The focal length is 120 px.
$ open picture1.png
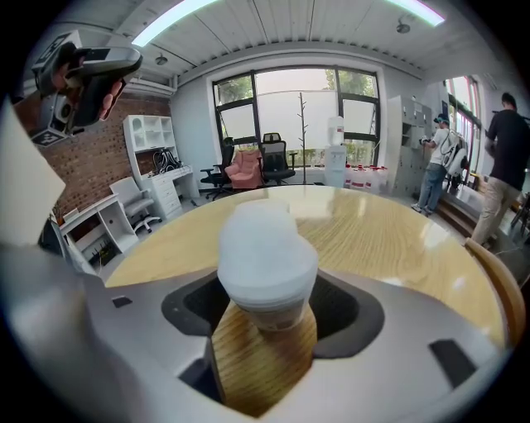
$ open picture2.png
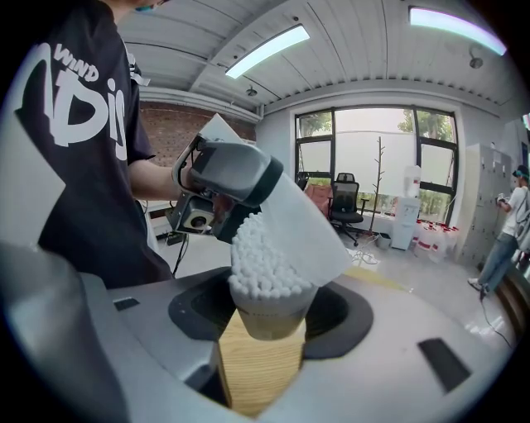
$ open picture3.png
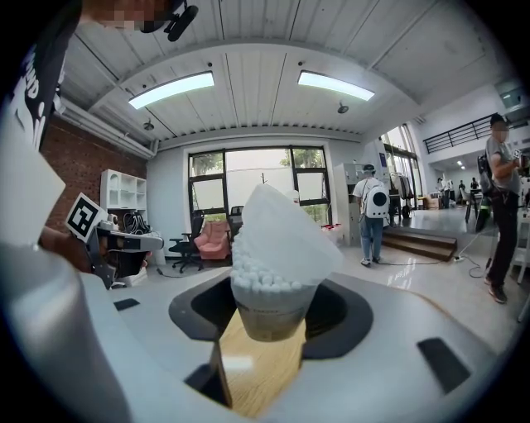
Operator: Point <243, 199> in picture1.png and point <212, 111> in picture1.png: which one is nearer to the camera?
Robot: point <243, 199> in picture1.png
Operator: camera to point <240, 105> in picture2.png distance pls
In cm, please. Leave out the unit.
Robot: 265
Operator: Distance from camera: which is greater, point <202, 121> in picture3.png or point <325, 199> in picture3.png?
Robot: point <325, 199> in picture3.png
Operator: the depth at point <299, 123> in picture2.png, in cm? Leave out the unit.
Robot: 276
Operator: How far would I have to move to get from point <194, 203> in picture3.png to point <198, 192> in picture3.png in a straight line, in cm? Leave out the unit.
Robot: 31
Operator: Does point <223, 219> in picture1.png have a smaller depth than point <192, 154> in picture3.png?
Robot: Yes
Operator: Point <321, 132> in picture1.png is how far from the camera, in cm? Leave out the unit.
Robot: 225
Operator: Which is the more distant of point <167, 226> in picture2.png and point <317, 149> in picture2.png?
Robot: point <317, 149> in picture2.png
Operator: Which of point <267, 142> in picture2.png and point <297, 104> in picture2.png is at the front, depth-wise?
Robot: point <297, 104> in picture2.png
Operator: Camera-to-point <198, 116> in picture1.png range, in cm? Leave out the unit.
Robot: 215
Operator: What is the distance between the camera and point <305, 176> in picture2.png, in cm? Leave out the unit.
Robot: 240
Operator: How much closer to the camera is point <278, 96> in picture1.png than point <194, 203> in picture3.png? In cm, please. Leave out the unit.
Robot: 77
